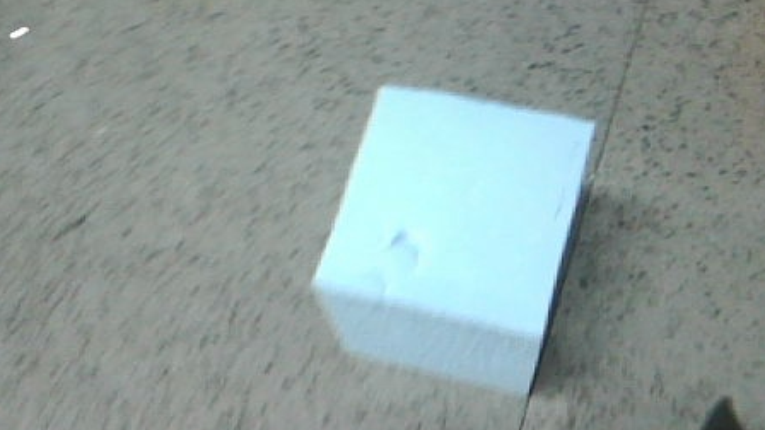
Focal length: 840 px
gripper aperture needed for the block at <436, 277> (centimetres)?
5.9 cm
